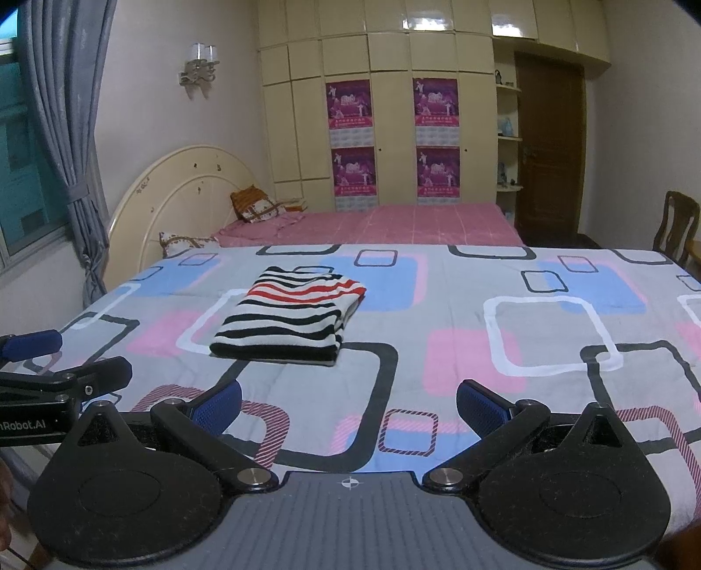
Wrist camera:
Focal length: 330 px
**What depth does the camera see the spot at pixel <546, 281> at? In feet, please. Roughly is fine. Number only.**
2

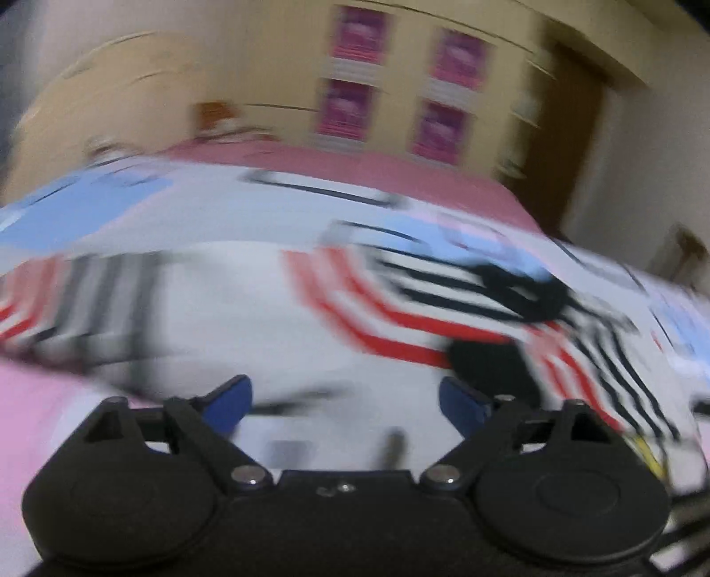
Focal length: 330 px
**What depth does the camera see the spot at pixel <192, 81> at? In feet, please. Roughly is fine. Number only.**
4

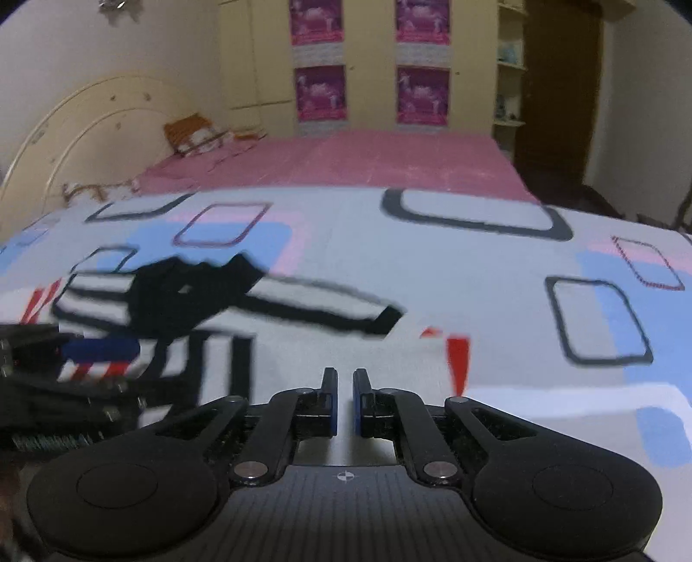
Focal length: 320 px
**What depth does the camera see the spot at pixel <361, 94> at? In feet, please. Roughly is fine. Number only.**
7

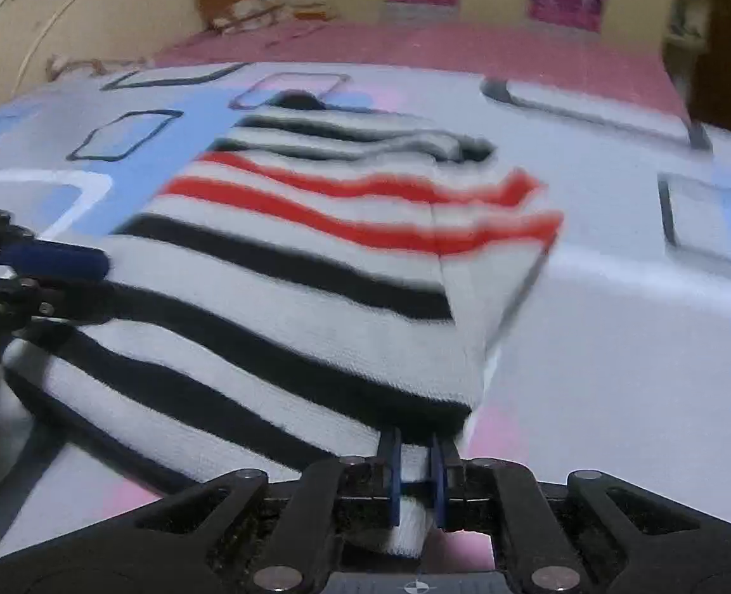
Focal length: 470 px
**What depth does the camera see the spot at pixel <124, 8> at? In feet, please. Roughly is fine. Number only.**
4

